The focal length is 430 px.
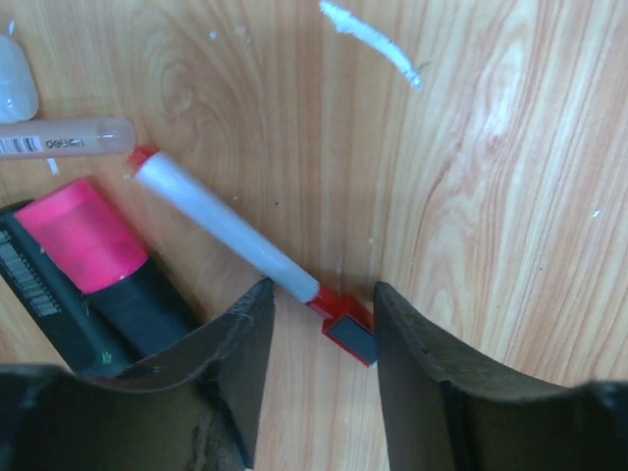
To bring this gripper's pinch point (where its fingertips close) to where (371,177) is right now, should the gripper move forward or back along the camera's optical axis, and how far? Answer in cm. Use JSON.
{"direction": "back", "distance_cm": 1.9}

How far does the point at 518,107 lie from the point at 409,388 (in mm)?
83

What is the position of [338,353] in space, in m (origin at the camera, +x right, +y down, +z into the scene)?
(0.010, 0.047, 0.167)

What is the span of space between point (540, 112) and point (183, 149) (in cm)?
10.5

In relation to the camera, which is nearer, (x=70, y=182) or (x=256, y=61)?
(x=256, y=61)

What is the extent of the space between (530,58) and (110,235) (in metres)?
0.132

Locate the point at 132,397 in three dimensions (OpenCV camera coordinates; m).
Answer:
(-0.018, 0.017, 0.043)

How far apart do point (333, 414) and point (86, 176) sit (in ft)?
0.445

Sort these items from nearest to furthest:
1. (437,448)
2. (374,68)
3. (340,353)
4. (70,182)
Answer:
(437,448)
(374,68)
(70,182)
(340,353)

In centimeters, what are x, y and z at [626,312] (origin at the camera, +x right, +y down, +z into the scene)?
(11.1, 2.7, 14.6)

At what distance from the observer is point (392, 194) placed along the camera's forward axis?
132mm

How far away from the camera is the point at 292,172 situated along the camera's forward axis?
13.2 cm

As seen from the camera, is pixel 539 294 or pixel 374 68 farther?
pixel 539 294

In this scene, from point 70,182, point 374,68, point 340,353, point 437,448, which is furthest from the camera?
point 340,353

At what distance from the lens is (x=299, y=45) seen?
114 millimetres

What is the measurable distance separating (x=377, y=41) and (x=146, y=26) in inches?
2.45

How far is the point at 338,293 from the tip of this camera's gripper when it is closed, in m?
0.007

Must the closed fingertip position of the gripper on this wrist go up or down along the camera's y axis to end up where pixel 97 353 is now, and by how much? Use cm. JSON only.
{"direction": "down", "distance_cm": 2.5}

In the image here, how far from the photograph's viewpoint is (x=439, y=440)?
6.2cm

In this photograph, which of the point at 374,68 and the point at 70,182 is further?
the point at 70,182

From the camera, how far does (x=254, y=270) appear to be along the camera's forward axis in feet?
0.496

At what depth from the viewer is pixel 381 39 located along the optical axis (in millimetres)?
112

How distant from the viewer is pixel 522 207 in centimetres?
13.0

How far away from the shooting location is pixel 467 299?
0.149m

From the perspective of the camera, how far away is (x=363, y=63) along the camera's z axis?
0.377 feet

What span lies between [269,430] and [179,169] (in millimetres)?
128

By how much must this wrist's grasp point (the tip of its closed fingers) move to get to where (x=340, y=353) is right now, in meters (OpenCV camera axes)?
(0.007, 0.028, 0.018)
